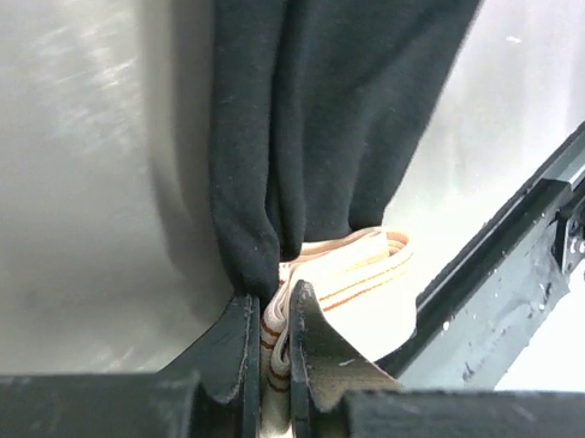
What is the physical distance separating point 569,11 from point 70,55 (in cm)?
25.8

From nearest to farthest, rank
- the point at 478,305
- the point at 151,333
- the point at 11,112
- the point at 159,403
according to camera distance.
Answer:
1. the point at 159,403
2. the point at 11,112
3. the point at 151,333
4. the point at 478,305

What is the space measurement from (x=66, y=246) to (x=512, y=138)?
22.9 cm

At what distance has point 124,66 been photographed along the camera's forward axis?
0.107m

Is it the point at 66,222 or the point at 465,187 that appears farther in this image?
the point at 465,187

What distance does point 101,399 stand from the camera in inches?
1.27

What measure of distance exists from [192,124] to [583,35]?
255 millimetres

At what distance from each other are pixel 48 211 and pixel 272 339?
0.064 m

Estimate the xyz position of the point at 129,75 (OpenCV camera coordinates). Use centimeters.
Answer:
(-3.8, -3.4, 10.9)

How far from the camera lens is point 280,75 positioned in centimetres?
12.8

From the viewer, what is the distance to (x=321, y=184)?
0.146 m

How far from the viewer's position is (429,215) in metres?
0.221

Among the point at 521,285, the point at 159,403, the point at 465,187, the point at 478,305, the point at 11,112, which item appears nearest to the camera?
the point at 159,403

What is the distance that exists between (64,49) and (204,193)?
51 mm

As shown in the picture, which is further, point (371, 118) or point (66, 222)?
point (371, 118)

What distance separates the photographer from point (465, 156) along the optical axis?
0.227m

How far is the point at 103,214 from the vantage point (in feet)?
0.376

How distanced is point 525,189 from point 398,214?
13.0 centimetres

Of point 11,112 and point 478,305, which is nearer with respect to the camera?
point 11,112

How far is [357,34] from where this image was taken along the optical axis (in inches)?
5.60

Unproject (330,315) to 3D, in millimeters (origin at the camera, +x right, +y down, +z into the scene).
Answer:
(12, 31, 150)

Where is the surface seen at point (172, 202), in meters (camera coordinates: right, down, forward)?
(-0.033, -0.005, 0.127)

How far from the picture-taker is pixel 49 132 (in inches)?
3.96
